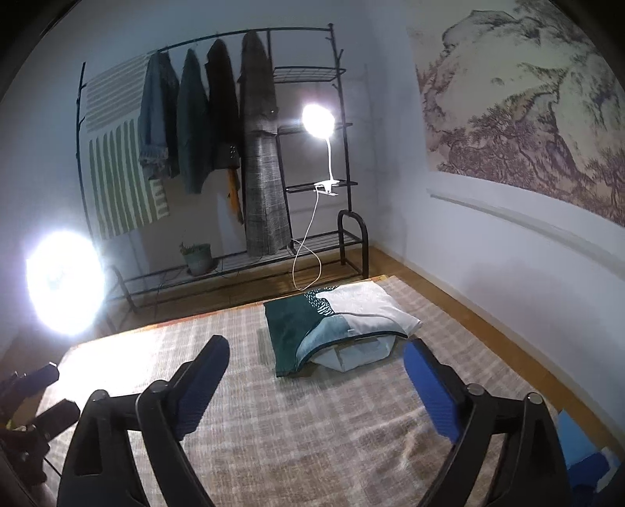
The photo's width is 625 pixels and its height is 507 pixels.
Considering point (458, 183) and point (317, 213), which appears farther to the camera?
point (317, 213)

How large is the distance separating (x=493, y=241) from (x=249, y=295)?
1255 millimetres

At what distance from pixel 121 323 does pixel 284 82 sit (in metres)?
1.686

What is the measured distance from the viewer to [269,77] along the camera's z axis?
2.325ft

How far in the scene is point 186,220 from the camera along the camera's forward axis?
1.382 m

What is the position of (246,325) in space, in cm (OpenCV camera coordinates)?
(-17.0, 14.0, 57.8)

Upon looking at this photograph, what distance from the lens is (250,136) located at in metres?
0.764

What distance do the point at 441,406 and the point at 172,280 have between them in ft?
4.231

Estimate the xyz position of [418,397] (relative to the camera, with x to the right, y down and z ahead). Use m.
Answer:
(0.178, 0.219, 0.341)

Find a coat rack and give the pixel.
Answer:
(283, 159)

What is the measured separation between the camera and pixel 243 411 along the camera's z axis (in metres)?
0.351

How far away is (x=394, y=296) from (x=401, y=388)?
309 mm

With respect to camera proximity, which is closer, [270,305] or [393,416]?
[393,416]

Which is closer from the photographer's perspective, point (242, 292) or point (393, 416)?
point (393, 416)

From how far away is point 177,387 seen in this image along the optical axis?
6.9cm

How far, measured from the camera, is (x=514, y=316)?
720mm

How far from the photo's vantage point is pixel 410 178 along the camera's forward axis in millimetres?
1236

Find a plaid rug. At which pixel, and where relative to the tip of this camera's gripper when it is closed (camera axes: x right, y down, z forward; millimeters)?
(312, 448), offset (-3, 228, 157)

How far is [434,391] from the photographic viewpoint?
0.077 meters
